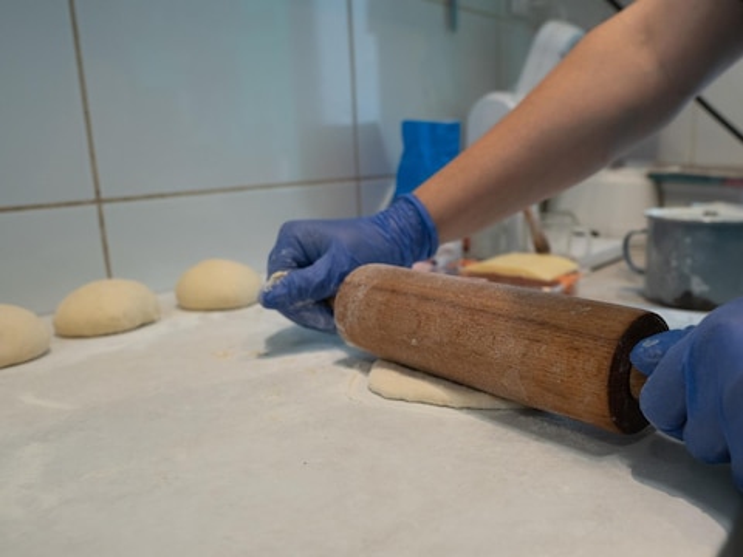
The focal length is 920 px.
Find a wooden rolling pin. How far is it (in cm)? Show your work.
Location: (502, 339)
Edges: (338, 296), (644, 379)
Size in the image = √((644 - 338)² + (379 - 296)²) = 317 px
Real size ≈ 22.4 cm
Distance from the camera = focal length · real size / size in the image = 920 · 22.4 / 317 = 65.0 cm
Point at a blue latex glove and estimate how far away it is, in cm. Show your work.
Location: (342, 256)
Edges: (260, 296), (429, 215)
Size in the image = √((429 - 260)² + (296 - 215)²) = 187 px
Real size ≈ 16.8 cm
Distance from the camera = focal length · real size / size in the image = 920 · 16.8 / 187 = 82.7 cm
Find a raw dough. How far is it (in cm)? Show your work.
Location: (429, 389)
Edges: (370, 376), (519, 407)
Size in the image = √((519 - 370)² + (407 - 376)²) = 152 px
Real size ≈ 11.4 cm
Distance from the camera = focal length · real size / size in the image = 920 · 11.4 / 152 = 69.0 cm
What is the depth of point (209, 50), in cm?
95.6
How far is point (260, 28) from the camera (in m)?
1.00
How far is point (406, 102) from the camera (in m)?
1.22
